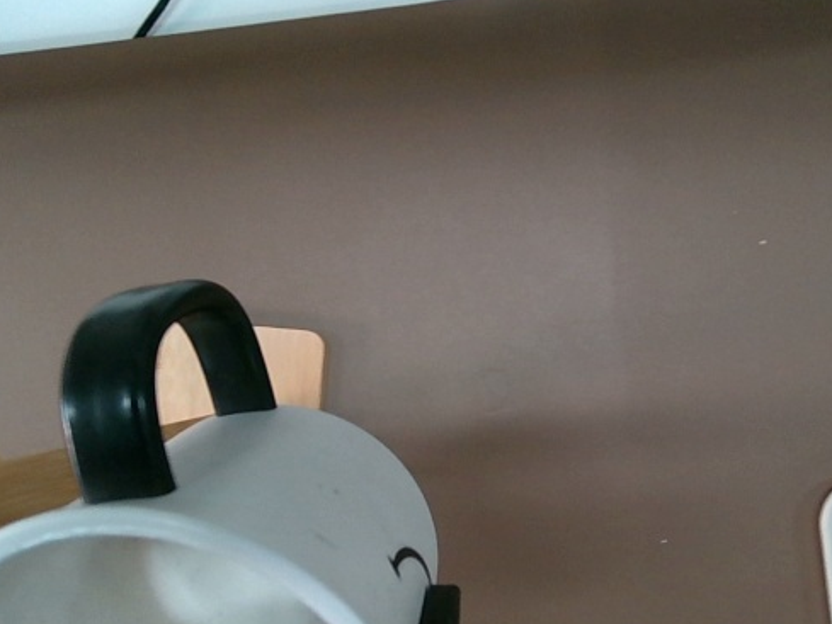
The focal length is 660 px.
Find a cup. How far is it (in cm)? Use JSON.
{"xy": [259, 546], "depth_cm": 10.2}
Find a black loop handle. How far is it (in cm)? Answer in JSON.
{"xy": [108, 385], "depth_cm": 10.6}
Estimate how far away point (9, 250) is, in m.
0.478
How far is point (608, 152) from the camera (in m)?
0.466
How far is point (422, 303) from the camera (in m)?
0.471
